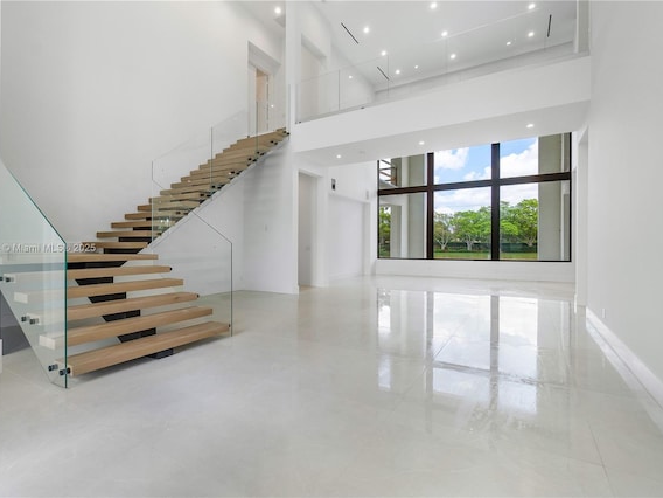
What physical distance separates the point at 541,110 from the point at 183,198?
6.34 meters

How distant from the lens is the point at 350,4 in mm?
9031

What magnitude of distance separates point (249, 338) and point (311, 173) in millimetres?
5503

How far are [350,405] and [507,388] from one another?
52.0 inches

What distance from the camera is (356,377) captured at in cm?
305

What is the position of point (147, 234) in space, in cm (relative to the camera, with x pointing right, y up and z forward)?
(-299, 24, 554)

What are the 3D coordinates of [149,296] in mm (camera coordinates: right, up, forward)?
(-2169, -564, 4074)

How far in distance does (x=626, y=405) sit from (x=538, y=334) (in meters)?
2.03

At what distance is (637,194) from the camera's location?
3172mm

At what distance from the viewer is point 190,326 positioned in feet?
13.7

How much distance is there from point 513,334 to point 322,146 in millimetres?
5234

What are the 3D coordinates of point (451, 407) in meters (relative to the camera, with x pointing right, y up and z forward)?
(0.84, -1.12, 2.50)

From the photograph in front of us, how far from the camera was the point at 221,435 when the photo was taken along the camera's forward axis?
207 cm

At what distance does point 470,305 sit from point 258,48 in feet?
28.3

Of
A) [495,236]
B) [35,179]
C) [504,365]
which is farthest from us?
[495,236]

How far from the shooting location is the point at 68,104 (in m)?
5.51

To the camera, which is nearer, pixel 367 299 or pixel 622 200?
pixel 622 200

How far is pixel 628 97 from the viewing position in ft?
11.4

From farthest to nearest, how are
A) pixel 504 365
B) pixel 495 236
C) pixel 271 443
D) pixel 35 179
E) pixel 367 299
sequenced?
pixel 495 236, pixel 367 299, pixel 35 179, pixel 504 365, pixel 271 443

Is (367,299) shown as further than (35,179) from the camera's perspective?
Yes

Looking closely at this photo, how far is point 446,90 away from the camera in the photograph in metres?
6.40

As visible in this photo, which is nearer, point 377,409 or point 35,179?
point 377,409

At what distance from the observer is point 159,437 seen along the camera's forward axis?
2035mm
